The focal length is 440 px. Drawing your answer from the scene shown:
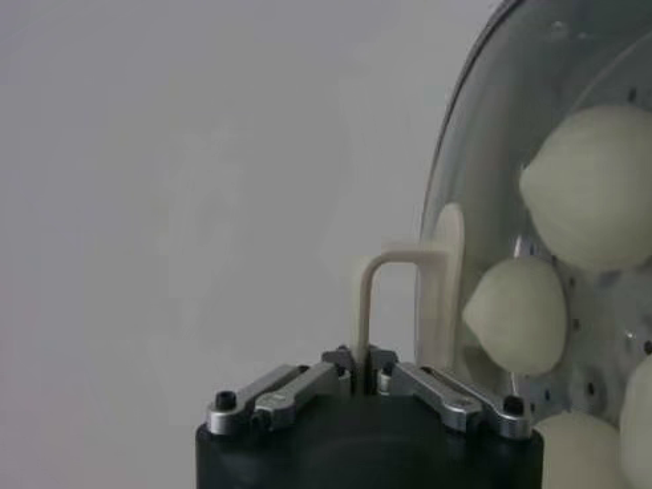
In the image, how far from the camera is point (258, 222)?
0.509 m

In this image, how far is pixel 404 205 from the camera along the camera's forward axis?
0.503 metres

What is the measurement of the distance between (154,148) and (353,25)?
0.847 ft

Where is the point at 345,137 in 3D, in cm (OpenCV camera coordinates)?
(2.3, -12.0, 49.5)

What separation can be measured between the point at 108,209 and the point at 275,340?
0.807 ft

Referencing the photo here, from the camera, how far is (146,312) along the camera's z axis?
0.528 meters

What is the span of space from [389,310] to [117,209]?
1.106ft

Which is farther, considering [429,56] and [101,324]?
[101,324]

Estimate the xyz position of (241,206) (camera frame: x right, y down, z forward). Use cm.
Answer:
(-9.7, -4.3, 50.7)

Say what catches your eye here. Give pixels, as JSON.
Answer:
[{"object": "cover", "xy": [485, 160]}]

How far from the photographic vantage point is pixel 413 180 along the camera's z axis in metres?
0.500

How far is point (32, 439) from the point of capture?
555mm

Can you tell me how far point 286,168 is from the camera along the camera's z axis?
19.71 inches

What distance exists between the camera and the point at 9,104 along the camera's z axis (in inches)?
19.51

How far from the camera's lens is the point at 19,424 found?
1.814ft

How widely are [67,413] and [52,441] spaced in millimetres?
44
